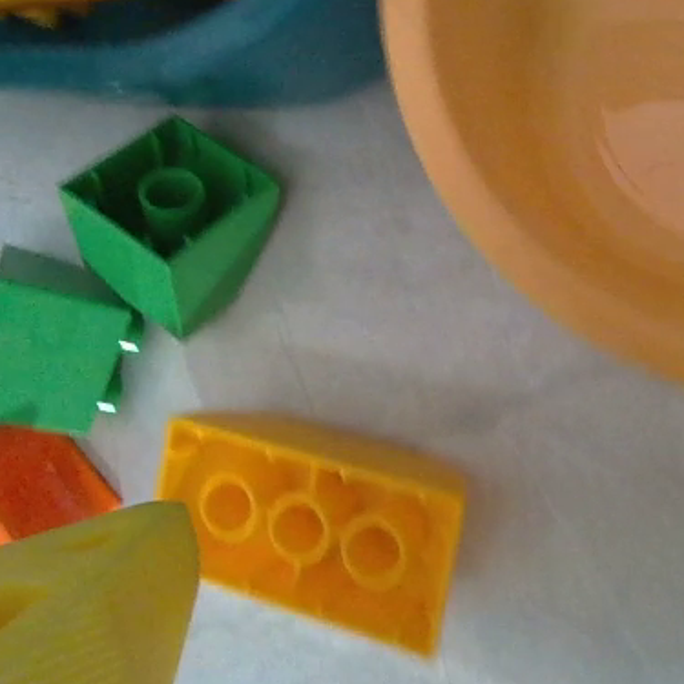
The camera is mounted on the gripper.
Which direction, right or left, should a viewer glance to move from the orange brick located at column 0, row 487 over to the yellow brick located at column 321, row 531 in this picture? right
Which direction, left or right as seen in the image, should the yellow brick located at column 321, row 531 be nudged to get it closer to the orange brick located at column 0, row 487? left
